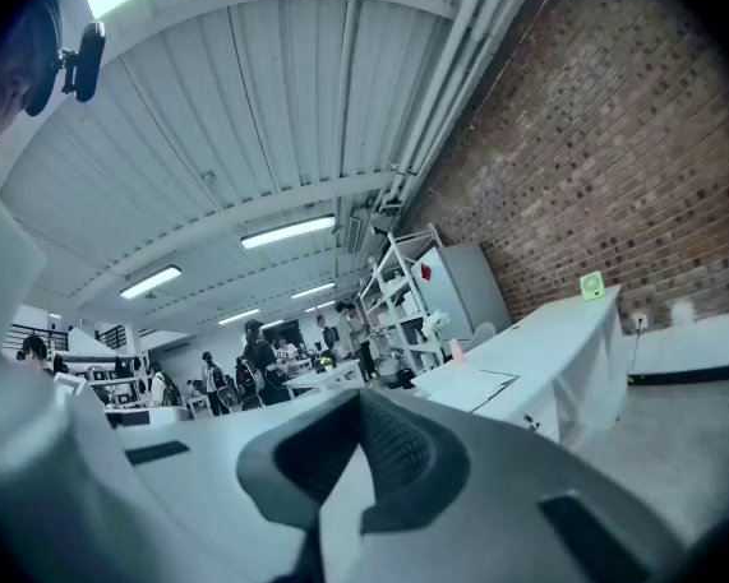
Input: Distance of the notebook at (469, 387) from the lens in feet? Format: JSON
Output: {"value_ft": 2.1}
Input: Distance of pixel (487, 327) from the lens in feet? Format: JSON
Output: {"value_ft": 4.4}
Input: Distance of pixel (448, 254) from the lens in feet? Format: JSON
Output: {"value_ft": 5.5}
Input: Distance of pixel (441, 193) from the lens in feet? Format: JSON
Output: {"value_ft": 7.0}
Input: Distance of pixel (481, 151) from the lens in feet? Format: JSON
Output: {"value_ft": 4.6}
